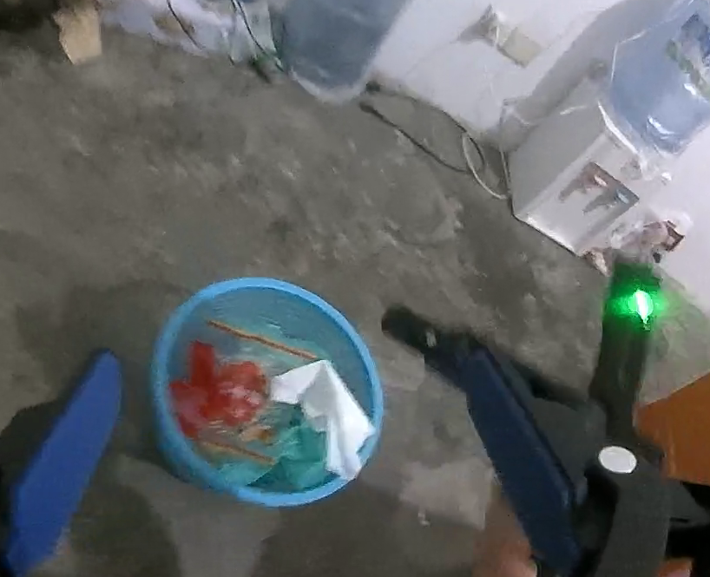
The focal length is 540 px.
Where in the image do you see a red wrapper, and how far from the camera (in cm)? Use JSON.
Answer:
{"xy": [220, 396], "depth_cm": 51.0}

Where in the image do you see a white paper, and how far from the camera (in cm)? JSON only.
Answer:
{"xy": [324, 409], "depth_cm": 55.4}

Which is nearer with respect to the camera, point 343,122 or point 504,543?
point 504,543

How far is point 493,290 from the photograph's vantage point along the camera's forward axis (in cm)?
116.9

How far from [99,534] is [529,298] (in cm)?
101.7

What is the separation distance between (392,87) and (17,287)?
1100 mm

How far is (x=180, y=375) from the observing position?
0.53 metres

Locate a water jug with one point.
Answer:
[350,1]

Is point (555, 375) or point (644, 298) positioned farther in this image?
point (555, 375)

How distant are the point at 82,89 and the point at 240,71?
1.238 ft

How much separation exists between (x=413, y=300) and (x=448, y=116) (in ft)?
2.28

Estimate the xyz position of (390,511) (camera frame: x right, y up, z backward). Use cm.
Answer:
(6.1, -35.0, -78.7)

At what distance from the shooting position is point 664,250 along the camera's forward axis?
59.41 inches

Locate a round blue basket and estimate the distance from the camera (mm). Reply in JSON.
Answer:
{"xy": [267, 487], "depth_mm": 522}

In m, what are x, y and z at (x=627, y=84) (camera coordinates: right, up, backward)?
(0.657, 0.452, -1.076)

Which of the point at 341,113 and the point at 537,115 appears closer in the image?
the point at 341,113

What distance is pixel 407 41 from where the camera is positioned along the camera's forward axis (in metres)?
1.30

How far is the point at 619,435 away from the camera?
22.0cm

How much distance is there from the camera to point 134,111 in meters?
0.91

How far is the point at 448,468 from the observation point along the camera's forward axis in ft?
2.88

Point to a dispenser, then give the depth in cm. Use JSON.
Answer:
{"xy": [597, 161], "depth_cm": 118.6}

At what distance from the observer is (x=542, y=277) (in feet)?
4.24
